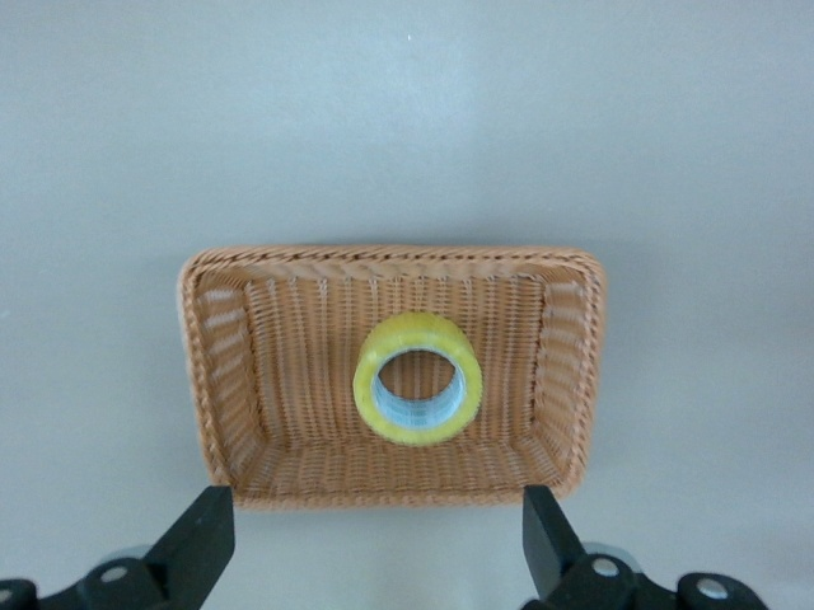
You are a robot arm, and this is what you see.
Set the gripper width for the tape: how wide is it?
[A] 37mm [B] 21mm [C] 64mm [D] 111mm
Answer: D
Report the longest visible dimension of the brown basket.
[A] 344mm [B] 40mm [C] 167mm [D] 81mm
Answer: A
Looking at this photo, what's the depth of the tape?
[A] 267mm [B] 453mm
Answer: B
